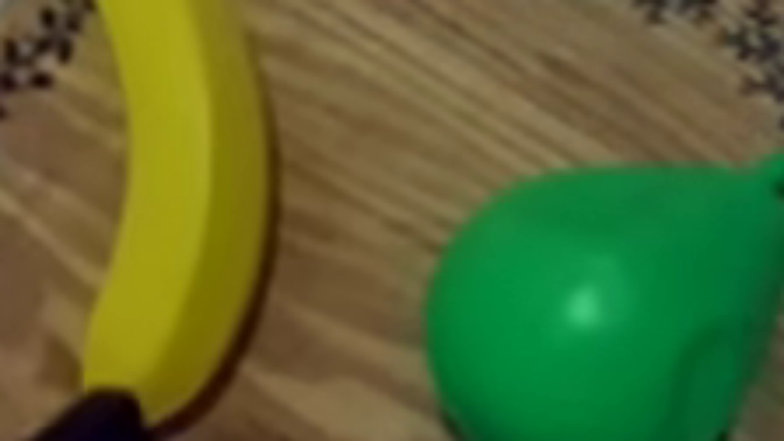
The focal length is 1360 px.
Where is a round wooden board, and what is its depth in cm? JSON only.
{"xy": [432, 1], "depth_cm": 35.9}
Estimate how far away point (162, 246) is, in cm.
31.1
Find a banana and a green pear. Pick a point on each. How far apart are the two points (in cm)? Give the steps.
Banana: at (187, 194), depth ~ 31.2 cm
Green pear: at (610, 330), depth ~ 26.3 cm
Offset across the image ~ 10.1 cm
Depth offset = 31.2 - 26.3 = 4.9 cm
Distance = sqrt(offset across the image**2 + depth offset**2) = sqrt(10.1**2 + 4.9**2) = 11.2 cm
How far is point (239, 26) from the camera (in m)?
0.340
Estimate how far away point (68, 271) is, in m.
0.350
